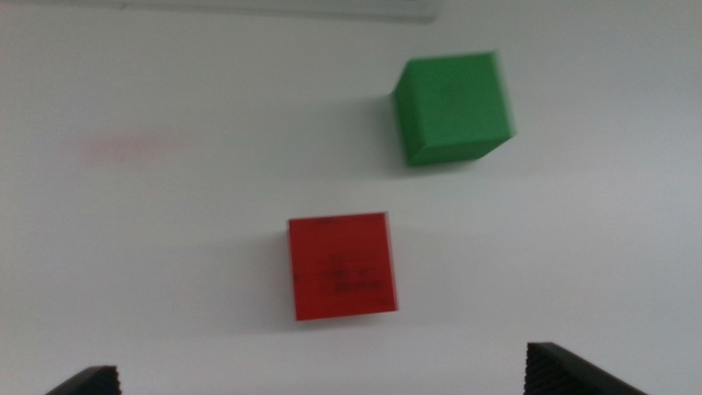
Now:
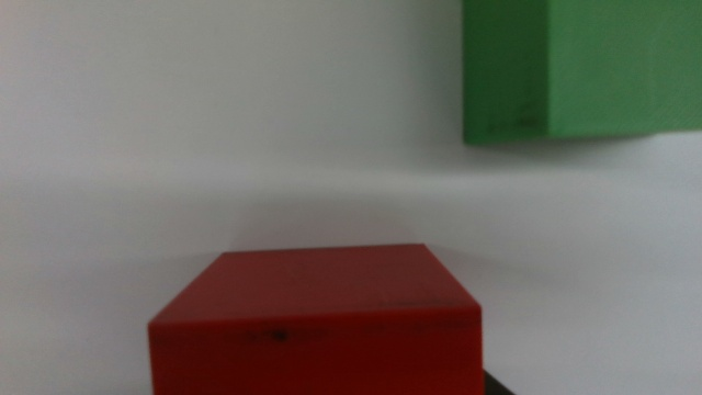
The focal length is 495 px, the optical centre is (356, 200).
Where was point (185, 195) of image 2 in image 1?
[316, 168]
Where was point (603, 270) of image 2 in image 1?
[502, 188]
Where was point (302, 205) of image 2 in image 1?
[367, 169]
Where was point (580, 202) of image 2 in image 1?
[487, 159]
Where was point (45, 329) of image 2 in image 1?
[251, 236]
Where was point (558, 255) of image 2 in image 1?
[482, 183]
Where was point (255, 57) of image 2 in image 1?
[344, 109]
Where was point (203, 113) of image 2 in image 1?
[323, 133]
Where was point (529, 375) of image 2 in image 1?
[477, 240]
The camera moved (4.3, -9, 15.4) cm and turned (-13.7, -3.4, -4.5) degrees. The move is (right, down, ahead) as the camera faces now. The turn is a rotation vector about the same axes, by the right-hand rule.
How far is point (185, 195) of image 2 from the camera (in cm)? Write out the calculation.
Same point in image 1: (316, 168)
Lens distortion: small
Corrected for the turn = (316, 168) rotated by (13.7, 3.4, 4.5) degrees = (352, 43)
Disparity in x = 352 - 185 = 167 px
Pixels from centre = 352 - 356 = -4 px
Depth = (focal length · move right - pixels from centre · move ahead) / disparity = (495 · 4.3 - (-4) · 15.4) / 167 = (2128.5 - (-61.6)) / 167 = 2190.1 / 167 = 13.1 cm
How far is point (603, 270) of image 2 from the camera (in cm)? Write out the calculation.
Same point in image 1: (502, 188)
Lens distortion: small
Corrected for the turn = (502, 188) rotated by (13.7, 3.4, 4.5) degrees = (545, 79)
Disparity in y = 79 - 270 = -191 px
Pixels from centre = 79 - 200 = -121 px
Depth = (focal length · move down - pixels from centre · move ahead) / disparity = (495 · (-9) - (-121) · 15.4) / (-191) = (-4455 - (-1863.4)) / (-191) = -2591.6 / (-191) = 13.6 cm
